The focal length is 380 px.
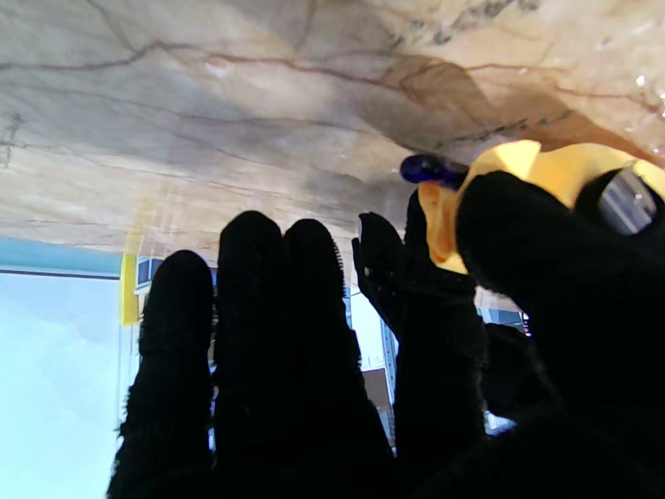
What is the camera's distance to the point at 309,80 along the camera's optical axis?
110 mm

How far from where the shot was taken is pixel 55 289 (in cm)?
31.3

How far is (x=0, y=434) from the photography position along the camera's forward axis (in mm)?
269

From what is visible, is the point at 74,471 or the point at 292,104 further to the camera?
the point at 74,471

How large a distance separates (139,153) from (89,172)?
0.040 metres

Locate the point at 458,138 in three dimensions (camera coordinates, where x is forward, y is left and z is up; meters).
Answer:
(0.138, -0.046, 0.040)

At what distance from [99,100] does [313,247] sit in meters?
0.085

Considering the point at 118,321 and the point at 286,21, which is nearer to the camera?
the point at 286,21

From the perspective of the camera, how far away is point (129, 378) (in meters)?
0.332

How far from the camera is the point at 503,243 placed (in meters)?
0.073

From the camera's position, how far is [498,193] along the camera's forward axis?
0.262 ft

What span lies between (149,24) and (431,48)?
0.070 m

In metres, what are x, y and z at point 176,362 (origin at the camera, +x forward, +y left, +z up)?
(0.101, 0.042, -0.030)

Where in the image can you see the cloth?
[534,162]

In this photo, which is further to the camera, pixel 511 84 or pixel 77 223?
pixel 77 223

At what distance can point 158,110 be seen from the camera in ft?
0.411

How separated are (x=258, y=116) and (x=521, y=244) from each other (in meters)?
0.094

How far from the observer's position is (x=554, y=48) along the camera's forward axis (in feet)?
0.312
